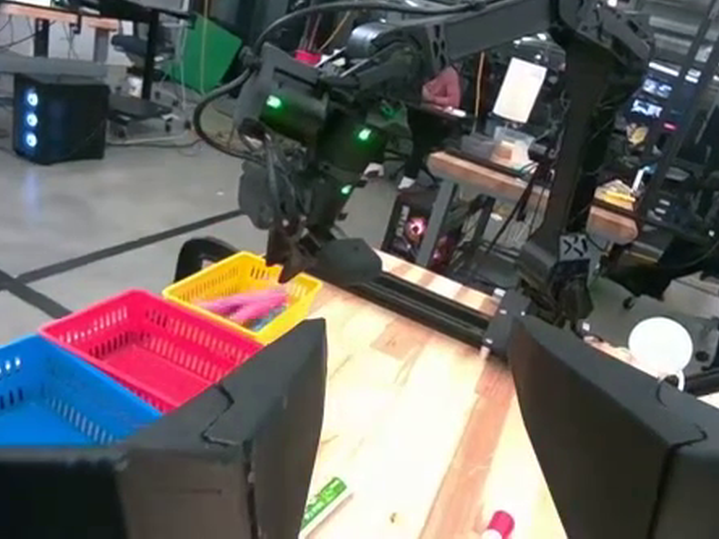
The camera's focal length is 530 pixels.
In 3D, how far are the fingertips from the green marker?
351 millimetres.
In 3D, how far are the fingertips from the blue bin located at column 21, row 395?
421 millimetres.
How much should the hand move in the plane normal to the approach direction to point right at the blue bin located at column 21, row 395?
Left: 287 millimetres; down: 188 millimetres.
